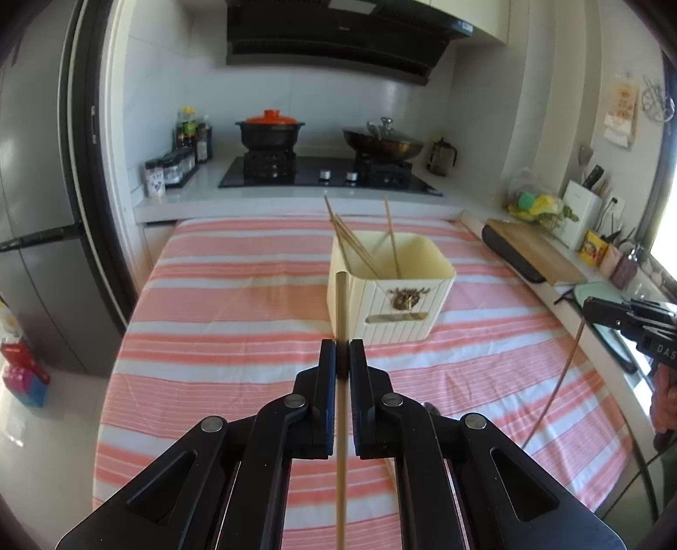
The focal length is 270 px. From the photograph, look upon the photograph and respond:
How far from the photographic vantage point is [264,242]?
0.586 metres

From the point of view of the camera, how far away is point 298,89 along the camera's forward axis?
0.961 metres

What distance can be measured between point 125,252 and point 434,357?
79.0 centimetres

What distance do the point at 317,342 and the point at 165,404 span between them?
0.772 feet

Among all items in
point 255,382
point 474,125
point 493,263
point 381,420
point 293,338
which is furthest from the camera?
point 474,125

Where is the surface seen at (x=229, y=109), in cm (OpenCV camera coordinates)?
(-47.1, -71.9, 93.5)

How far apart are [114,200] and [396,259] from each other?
2.263ft

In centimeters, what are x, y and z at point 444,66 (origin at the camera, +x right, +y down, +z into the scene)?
(53.6, -105.9, 97.4)

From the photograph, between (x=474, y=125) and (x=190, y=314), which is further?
(x=474, y=125)

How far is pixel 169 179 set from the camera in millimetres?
670

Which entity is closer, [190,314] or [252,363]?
[252,363]

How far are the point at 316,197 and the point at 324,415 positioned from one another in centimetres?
68.6

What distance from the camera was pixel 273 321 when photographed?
1.317 ft

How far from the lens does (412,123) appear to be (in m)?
1.148

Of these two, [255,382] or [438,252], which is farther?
[438,252]

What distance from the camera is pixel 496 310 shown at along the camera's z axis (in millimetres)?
489

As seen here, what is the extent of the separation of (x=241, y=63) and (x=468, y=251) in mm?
1090

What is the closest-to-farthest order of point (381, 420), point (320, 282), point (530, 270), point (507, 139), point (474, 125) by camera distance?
point (381, 420), point (320, 282), point (530, 270), point (507, 139), point (474, 125)

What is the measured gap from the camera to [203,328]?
36.6 centimetres

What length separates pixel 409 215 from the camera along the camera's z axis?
2.594 ft

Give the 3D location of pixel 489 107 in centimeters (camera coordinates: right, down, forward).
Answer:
(63.7, -71.6, 84.0)

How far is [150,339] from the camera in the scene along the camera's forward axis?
12.90 inches

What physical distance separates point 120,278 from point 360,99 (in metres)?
1.191
